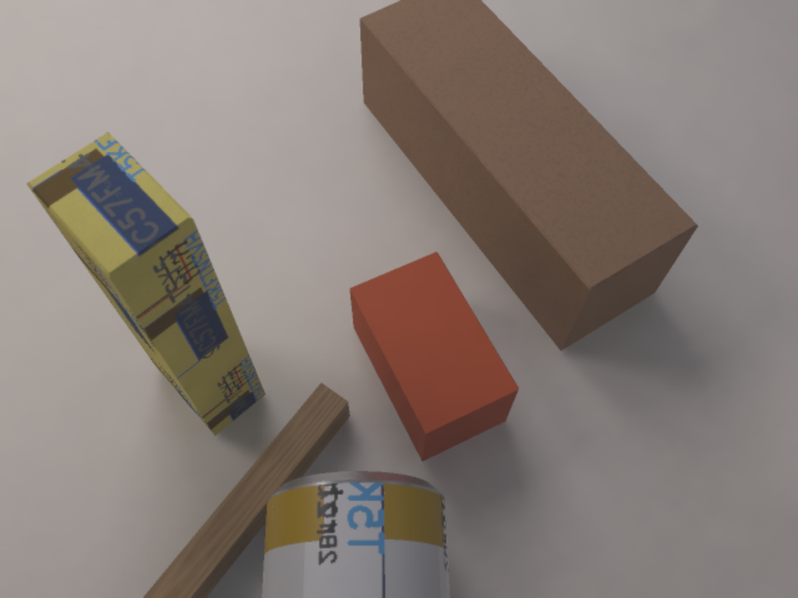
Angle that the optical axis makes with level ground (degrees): 62 deg
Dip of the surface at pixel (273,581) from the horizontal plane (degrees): 56 deg
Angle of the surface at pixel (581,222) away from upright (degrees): 90 deg
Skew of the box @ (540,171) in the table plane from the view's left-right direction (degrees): 58 deg
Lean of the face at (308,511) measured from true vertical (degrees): 63 deg
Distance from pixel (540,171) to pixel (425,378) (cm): 10.1 centimetres
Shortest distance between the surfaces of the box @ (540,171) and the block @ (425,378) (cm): 3.3 centimetres
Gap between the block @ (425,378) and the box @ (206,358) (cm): 4.9 centimetres
